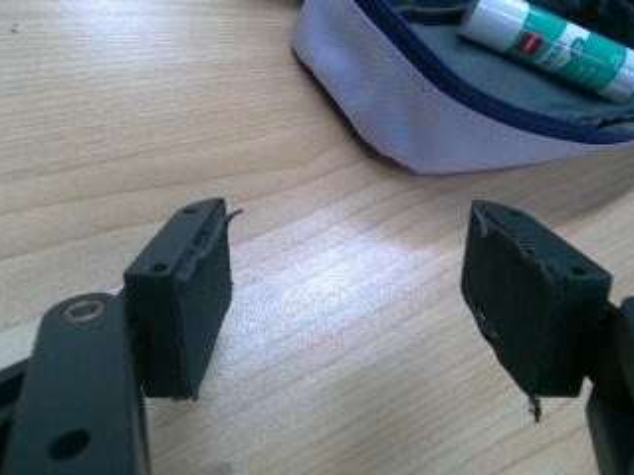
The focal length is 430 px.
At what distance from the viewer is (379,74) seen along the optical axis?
147mm

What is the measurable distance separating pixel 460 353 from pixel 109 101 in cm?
14.4

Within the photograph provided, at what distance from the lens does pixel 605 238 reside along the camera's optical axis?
183 millimetres

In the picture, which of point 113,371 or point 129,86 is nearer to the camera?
point 113,371

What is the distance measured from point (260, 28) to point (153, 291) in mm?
163

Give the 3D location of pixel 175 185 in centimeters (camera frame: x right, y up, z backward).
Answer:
(-4.5, 1.7, -13.8)

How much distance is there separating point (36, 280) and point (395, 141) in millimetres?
117

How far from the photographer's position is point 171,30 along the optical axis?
0.18m

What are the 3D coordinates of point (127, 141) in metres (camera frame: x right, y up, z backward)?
(-0.062, 0.032, -0.142)

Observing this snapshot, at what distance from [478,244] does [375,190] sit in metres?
0.07

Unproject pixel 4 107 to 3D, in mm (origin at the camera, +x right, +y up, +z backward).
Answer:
(-99, 41, -136)

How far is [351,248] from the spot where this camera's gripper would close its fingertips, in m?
0.04

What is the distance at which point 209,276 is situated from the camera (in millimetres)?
84

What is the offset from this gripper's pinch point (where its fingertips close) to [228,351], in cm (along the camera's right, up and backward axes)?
(-2.9, -3.5, -0.7)

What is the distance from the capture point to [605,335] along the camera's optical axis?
71 millimetres

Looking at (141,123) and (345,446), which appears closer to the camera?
(345,446)

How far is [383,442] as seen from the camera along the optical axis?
11.3cm

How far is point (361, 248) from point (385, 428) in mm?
56

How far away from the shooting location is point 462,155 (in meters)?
0.15

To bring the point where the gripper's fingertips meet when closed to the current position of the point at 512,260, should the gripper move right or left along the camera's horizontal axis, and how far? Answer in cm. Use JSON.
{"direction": "right", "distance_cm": 3.2}

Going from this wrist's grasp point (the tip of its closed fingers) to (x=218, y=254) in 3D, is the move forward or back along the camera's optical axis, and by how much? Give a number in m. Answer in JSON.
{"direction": "back", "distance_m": 0.017}

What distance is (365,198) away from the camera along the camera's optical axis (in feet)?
0.52

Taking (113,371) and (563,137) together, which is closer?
(113,371)

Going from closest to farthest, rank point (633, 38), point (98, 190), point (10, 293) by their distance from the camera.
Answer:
1. point (10, 293)
2. point (98, 190)
3. point (633, 38)

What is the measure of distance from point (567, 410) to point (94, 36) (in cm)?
21.1

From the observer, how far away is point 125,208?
0.13 m

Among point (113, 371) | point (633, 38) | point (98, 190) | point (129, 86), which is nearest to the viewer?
point (113, 371)
